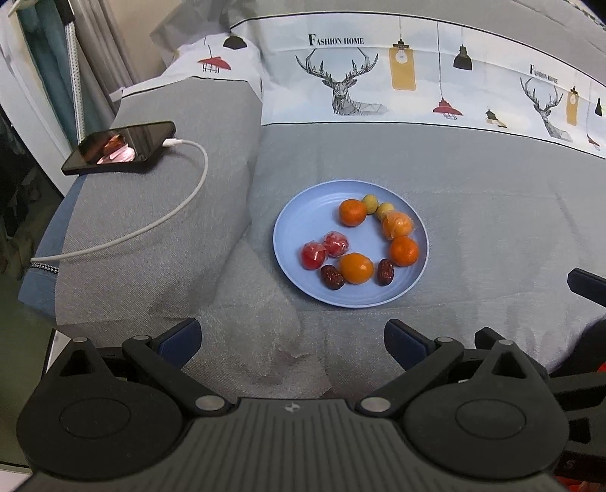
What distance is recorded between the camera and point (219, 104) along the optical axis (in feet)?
1.206

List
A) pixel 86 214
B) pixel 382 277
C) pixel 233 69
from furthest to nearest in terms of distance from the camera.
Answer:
pixel 233 69
pixel 382 277
pixel 86 214

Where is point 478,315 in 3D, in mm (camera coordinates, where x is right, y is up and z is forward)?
(230, -79, 293)

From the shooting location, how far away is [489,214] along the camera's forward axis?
14.79 inches

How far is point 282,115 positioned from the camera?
1.839 feet

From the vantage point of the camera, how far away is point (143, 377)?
72 mm

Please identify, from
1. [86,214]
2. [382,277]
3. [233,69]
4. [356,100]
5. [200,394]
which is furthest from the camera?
[356,100]

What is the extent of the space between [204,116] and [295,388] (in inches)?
14.04

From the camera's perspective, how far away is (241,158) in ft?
1.115

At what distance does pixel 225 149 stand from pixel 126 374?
302mm

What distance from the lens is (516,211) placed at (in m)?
0.371

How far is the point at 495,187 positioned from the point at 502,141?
7.24 inches

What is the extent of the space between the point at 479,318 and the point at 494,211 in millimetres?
201

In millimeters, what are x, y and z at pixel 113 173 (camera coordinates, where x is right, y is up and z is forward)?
(-202, 87, 257)

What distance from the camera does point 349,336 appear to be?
0.304 meters

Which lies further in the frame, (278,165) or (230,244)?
(278,165)

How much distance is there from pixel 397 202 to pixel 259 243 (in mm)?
202

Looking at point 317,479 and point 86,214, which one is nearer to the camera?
point 317,479

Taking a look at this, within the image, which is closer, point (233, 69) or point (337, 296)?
point (337, 296)

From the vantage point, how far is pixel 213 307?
10.48 inches

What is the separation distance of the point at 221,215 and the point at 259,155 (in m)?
0.243

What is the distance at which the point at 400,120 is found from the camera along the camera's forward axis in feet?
1.735

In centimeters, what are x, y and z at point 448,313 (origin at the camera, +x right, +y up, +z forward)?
(18.7, -7.5, 30.1)
